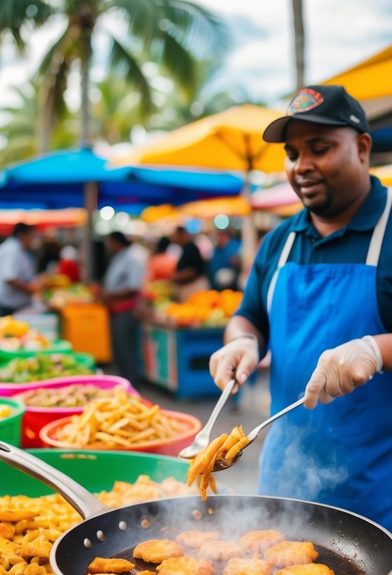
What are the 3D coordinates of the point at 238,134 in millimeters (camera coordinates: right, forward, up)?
(536, 8447, 1942)

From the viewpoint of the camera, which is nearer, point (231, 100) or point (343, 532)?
point (343, 532)

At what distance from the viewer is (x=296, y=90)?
7902 mm

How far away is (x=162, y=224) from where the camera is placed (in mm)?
37221

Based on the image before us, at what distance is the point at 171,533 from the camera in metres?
1.93

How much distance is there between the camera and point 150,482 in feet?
8.28

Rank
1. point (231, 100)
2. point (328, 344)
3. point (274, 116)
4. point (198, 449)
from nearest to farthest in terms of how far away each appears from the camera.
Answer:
point (198, 449), point (328, 344), point (274, 116), point (231, 100)

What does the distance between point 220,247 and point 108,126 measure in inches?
1048

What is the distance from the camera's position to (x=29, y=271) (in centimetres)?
1111

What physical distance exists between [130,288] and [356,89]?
249 inches

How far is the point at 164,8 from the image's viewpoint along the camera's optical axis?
1677cm

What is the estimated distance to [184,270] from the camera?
11885 mm

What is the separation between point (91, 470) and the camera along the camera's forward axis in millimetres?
2687

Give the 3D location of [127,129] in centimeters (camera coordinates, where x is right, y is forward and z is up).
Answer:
(-412, 4052, 953)

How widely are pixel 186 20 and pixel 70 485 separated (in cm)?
1676

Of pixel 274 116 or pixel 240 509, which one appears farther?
pixel 274 116

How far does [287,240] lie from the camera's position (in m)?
2.98

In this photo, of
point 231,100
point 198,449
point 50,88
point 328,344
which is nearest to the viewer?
point 198,449

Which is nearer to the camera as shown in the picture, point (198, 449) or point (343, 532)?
point (343, 532)

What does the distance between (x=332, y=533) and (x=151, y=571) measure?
0.52m

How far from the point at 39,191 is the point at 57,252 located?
4006 millimetres

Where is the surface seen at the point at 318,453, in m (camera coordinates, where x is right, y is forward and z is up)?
(0.49, 2.55, -0.66)

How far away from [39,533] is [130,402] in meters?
1.10
